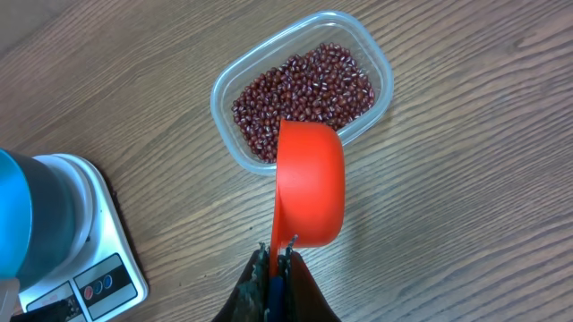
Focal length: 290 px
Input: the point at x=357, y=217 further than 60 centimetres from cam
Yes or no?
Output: No
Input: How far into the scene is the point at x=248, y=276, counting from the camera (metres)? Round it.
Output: Around 0.07 metres.
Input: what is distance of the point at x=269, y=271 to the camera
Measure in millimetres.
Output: That's 78 millimetres.
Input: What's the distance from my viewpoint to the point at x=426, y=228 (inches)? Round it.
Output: Its depth is about 11 inches.
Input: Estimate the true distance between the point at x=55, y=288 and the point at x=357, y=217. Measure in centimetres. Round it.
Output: About 36 centimetres apart.
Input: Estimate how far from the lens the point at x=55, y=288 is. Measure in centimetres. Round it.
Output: 34 centimetres, roughly.
